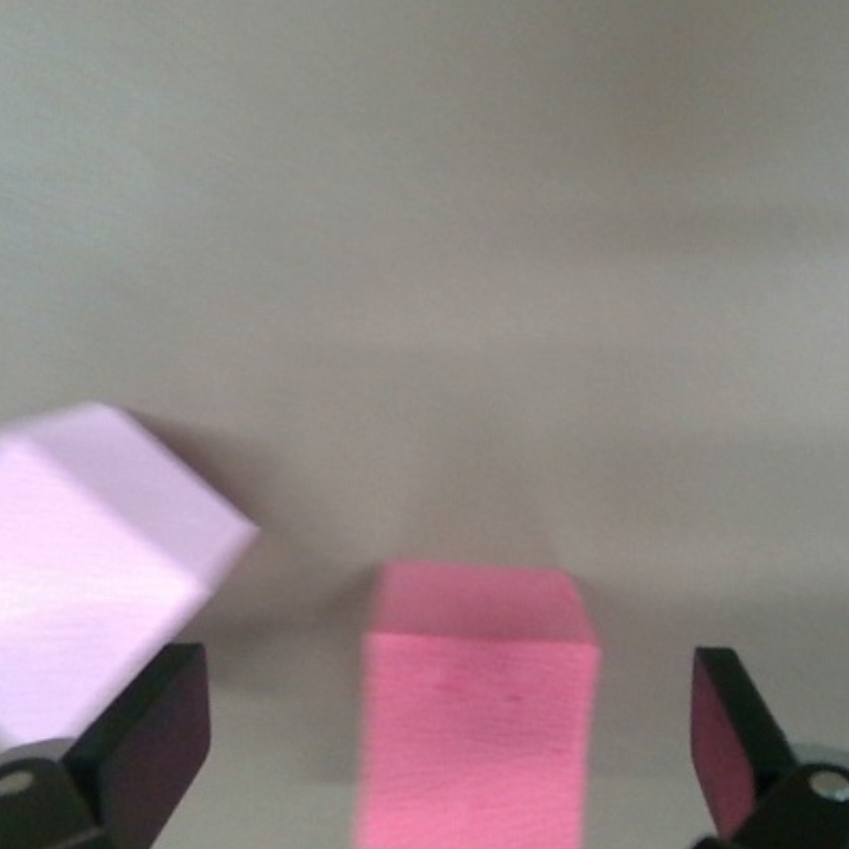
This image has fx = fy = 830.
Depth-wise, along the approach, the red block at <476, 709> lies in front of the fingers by 4 cm.
